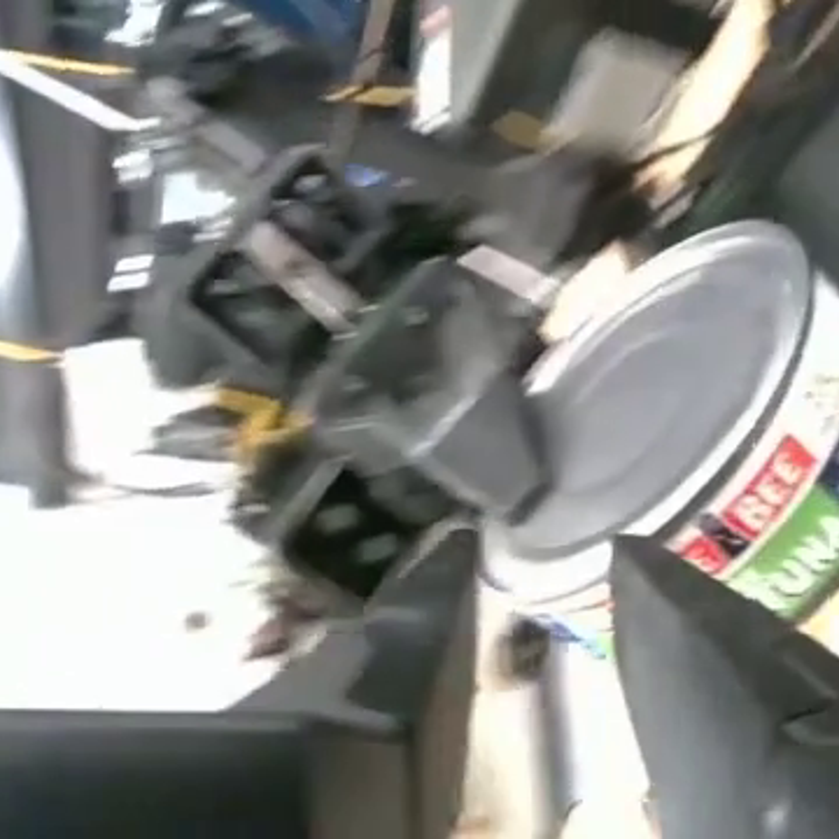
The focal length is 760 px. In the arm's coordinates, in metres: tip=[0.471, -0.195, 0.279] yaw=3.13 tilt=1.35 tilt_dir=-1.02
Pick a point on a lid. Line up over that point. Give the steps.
Lid: pixel (628, 399)
Going straight down, the gripper lands: right of the picture
Error right in the picture ≈ -0.033 m
Error up in the picture ≈ 0.064 m
Picture right, in the arm's axes = (cos(yaw), sin(yaw)) = (cos(3.13), sin(3.13)) = (-1.000, 0.012)
Picture up, in the arm's axes = (-sin(yaw), cos(yaw)) = (-0.012, -1.000)
Move = error right × picture right + error up × picture up = -0.033 × (-1.000, 0.012) + 0.064 × (-0.012, -1.000) = (0.032, -0.064) m
New position = tip + move = (0.471, -0.195) + (0.032, -0.064) = (0.503, -0.259) m
Distance to move = √(0.032² + (-0.064)²) = 0.072 m
Lined up to begin with (within 0.02 m)? 0.072 ≥ 0.02, so no
